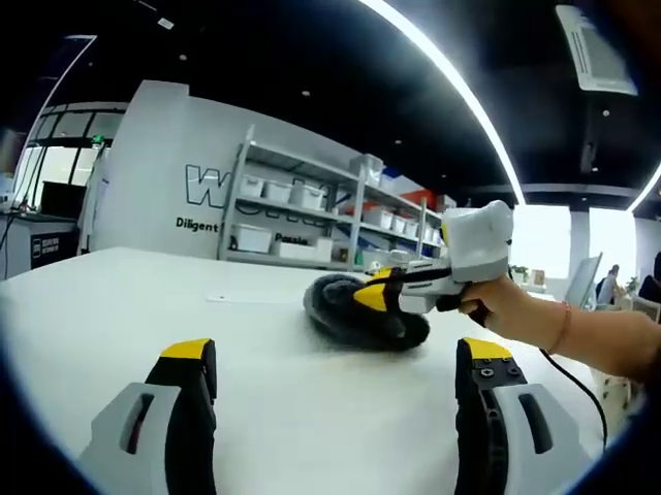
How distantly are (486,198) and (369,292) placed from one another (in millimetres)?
6484

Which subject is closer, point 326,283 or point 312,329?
point 326,283

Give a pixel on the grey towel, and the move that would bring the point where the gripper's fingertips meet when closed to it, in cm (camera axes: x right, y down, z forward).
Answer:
(364, 309), offset (4.0, 3.0, 14.3)

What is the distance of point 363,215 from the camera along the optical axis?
3.413 meters

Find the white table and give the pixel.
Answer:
(124,309)

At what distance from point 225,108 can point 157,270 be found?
108.60 inches

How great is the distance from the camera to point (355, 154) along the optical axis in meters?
3.617

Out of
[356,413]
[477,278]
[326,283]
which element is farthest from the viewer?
[326,283]

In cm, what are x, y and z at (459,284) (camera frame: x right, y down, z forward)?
(12.3, 3.7, 18.9)

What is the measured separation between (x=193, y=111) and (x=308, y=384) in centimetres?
306.0

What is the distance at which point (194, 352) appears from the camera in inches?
3.15

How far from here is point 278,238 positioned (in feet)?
9.298

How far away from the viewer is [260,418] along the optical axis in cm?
11.6

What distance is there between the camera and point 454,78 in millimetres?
1398

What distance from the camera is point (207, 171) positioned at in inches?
86.72

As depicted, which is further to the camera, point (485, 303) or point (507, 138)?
point (507, 138)

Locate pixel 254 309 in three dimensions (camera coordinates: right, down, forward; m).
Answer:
(-0.142, 0.114, 0.363)

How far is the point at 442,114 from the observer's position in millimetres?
2379

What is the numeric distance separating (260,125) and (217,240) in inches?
64.89
